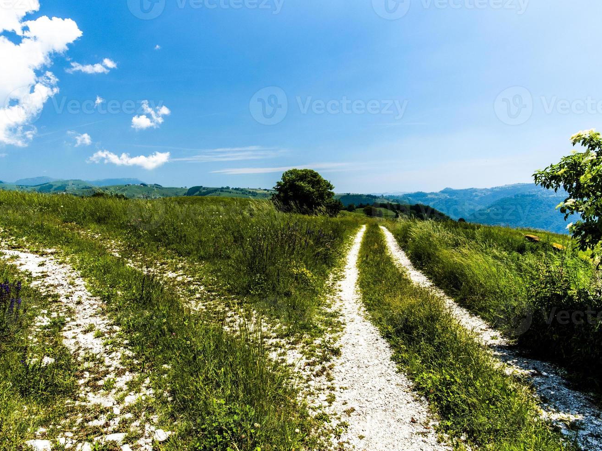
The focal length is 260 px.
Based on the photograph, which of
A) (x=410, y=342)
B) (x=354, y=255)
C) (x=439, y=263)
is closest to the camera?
(x=410, y=342)

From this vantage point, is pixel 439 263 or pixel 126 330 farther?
pixel 439 263

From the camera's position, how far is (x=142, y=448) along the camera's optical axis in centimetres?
314

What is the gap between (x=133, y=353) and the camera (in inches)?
194

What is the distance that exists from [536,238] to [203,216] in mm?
18306

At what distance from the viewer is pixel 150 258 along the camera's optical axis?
10.0m

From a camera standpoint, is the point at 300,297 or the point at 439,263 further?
the point at 439,263

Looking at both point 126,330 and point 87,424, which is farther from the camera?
point 126,330

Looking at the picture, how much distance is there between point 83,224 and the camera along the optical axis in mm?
12198

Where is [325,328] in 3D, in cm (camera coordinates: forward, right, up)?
(688, 66, -274)

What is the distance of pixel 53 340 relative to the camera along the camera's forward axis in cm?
490

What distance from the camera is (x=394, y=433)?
373 cm

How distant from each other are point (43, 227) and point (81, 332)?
7.59m

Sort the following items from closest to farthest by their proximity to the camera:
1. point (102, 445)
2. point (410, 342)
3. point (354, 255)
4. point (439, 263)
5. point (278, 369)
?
point (102, 445) → point (278, 369) → point (410, 342) → point (439, 263) → point (354, 255)

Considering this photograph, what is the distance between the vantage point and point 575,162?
19.3 feet

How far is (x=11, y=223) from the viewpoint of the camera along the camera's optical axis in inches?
385

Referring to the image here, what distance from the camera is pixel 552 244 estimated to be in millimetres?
11924

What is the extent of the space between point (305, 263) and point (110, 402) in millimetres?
7771

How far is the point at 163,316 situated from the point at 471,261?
426 inches

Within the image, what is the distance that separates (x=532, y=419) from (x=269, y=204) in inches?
545

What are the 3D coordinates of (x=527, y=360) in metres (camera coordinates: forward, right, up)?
(5.44, 4.70, -2.81)

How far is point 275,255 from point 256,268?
1.10 m

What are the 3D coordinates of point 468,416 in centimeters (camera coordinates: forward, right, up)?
(379, 243, -278)
